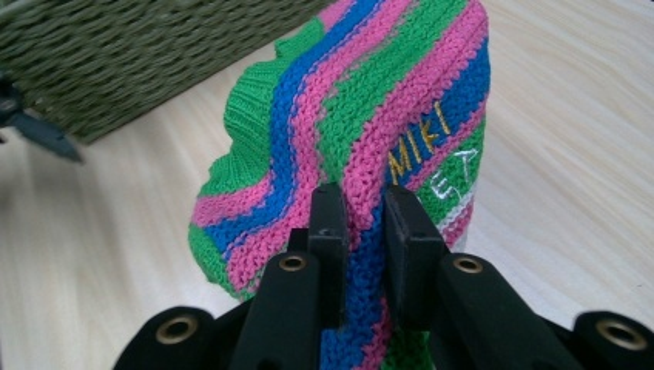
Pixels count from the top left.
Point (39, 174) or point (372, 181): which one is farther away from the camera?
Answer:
Probably point (39, 174).
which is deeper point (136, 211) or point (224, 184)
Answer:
Point (136, 211).
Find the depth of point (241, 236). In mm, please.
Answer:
I'd say 114 millimeters.
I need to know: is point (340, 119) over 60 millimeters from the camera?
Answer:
yes
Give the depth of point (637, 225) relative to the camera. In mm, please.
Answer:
About 208 millimeters.
